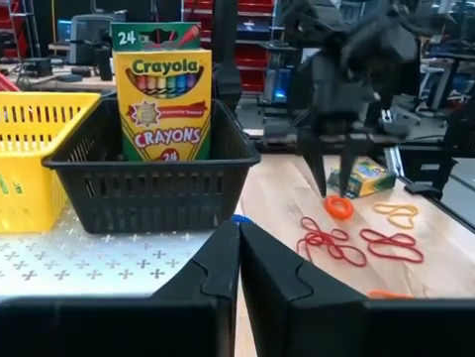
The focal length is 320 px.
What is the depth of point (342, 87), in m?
0.39
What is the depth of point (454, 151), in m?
0.77
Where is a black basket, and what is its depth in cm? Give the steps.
Pixel: (149, 170)
Edges: (44, 166), (259, 160)
Size in pixels = √((259 - 44)² + (166 - 160)²) = 215 px
Actual size ≈ 11.1 cm
Distance = focal length · actual size / size in pixels = 320 · 11.1 / 215 = 16.5 cm
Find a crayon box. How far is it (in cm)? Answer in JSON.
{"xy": [162, 94], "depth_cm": 24.7}
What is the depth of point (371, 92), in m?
0.38
